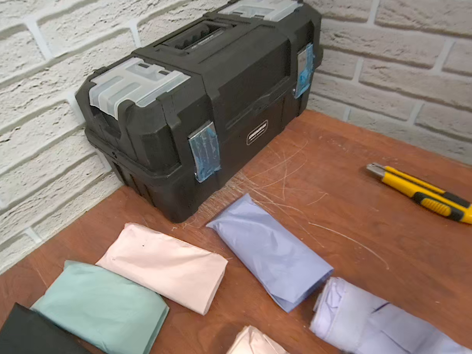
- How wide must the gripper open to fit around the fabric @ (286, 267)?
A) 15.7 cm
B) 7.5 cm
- B
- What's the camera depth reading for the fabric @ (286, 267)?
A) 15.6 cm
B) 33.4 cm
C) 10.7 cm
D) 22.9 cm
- B
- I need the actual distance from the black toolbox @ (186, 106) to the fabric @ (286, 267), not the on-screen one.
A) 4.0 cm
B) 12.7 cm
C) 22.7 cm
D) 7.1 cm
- C
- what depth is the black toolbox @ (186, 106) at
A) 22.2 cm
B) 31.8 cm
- B
